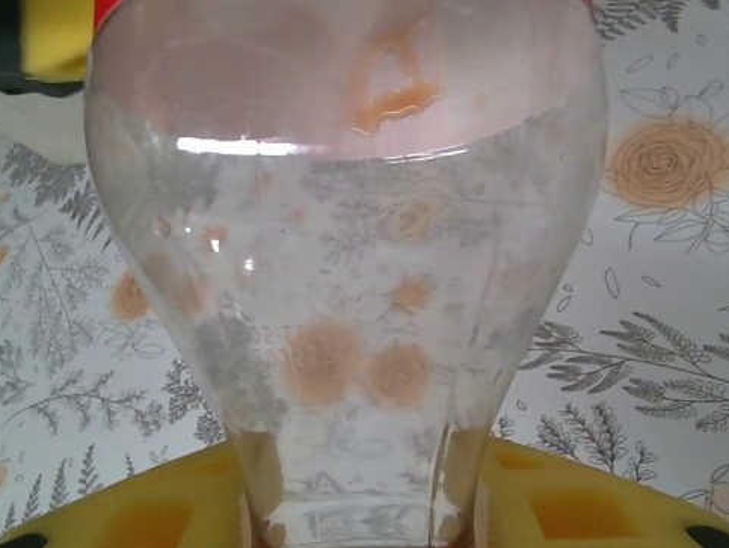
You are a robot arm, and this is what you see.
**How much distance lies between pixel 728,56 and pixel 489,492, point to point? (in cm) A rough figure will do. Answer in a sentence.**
Going straight from pixel 728,56 to pixel 489,492 covers 25 centimetres.

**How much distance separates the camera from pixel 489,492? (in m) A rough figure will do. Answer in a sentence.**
The z-distance from the camera to pixel 489,492 is 0.07 metres.

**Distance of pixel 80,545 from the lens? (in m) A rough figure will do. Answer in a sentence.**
The distance between the lens and pixel 80,545 is 0.06 metres.

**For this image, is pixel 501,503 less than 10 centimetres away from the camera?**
yes

